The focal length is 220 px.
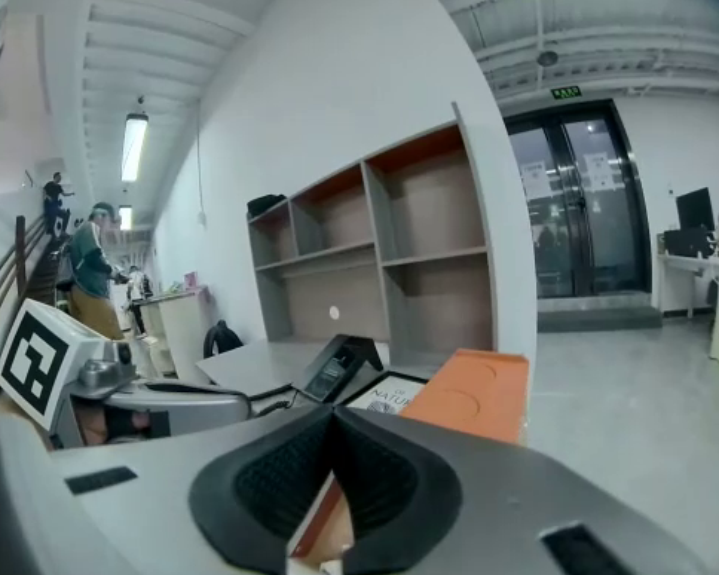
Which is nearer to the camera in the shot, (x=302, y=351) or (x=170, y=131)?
(x=302, y=351)

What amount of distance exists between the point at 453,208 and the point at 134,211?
5.158 meters

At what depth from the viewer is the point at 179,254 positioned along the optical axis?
6.913 feet

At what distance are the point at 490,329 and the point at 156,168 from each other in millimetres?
3918

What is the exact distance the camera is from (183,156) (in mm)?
1716

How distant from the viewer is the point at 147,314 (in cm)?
151.6

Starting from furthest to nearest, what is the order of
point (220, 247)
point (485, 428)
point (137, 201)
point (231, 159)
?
point (137, 201) > point (220, 247) > point (231, 159) > point (485, 428)

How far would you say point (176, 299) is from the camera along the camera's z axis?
1.263 meters

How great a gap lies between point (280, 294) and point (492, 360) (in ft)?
2.846

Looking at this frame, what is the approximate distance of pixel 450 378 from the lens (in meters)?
0.339

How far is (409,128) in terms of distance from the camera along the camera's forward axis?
57.0 cm

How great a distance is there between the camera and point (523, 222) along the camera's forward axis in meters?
0.470

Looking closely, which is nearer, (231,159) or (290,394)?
(290,394)

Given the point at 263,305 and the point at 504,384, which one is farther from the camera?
the point at 263,305

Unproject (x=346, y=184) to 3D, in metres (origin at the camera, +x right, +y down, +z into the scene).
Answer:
(-0.036, -0.331, 0.685)

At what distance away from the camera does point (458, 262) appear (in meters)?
0.569

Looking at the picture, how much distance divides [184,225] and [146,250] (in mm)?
3085

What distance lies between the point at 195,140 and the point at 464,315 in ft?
7.949

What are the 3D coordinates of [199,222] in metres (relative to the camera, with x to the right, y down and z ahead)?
(-1.311, -0.556, 1.541)

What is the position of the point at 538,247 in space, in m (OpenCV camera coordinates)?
(2.235, -0.499, 2.414)

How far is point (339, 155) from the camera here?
0.716 metres

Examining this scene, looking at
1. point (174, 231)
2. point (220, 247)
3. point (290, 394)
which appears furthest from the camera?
point (174, 231)

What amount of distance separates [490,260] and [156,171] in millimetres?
3896
